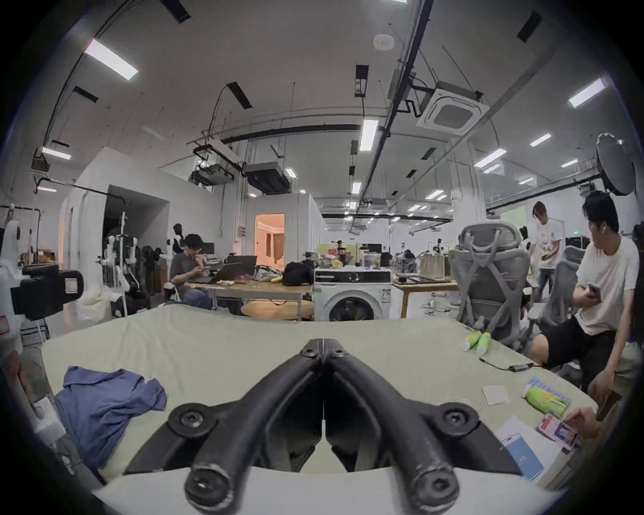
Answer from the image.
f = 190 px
Is point (388, 174) nearer to the point the photo was taken from than point (448, 266)? (Y/N)
N
I wonder if point (290, 158) is further away from the camera than point (246, 319). (Y/N)
Y
Work out whether point (337, 187) or point (168, 246) is the more distant one.
point (337, 187)
What's the range from the camera to point (276, 142)? Answer in m.
6.12
What's the straight distance from point (168, 246) over to point (448, 266)? Answer in m.
4.36
